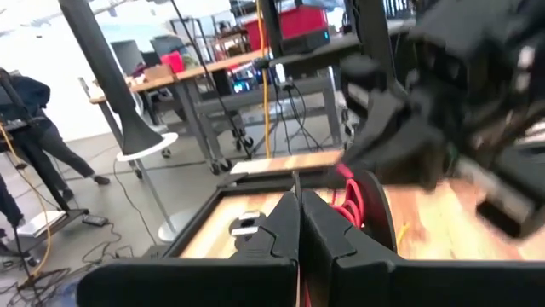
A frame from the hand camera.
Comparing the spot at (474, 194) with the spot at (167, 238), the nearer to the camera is the spot at (474, 194).
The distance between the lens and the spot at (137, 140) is six feet.
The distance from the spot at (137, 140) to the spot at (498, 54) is six feet.
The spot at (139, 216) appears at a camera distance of eight feet.
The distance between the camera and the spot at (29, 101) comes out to seven feet.
